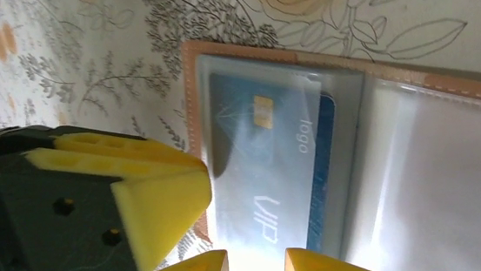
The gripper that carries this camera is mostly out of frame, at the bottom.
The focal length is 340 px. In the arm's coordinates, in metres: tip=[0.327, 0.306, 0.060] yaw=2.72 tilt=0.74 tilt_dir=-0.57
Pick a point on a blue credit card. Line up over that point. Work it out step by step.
Blue credit card: at (269, 168)
Spot straight below the gripper: (319, 215)
Error right in the image: about -0.021 m
Error up in the image: about 0.011 m
Image right, in the arm's axes = (cos(yaw), sin(yaw)) = (cos(2.72), sin(2.72)) = (-0.912, 0.409)
Image up, in the arm's axes = (-sin(yaw), cos(yaw)) = (-0.409, -0.912)
Move = error right * image right + error up * image up = -0.021 * (-0.912, 0.409) + 0.011 * (-0.409, -0.912) = (0.015, -0.019) m
Goal = tip + move = (0.327, 0.306) + (0.015, -0.019) = (0.342, 0.287) m
Length of the move = sqrt(0.015^2 + (-0.019)^2) = 0.024 m
Lined up before the move (within 0.02 m)? 0.024 >= 0.02, so no
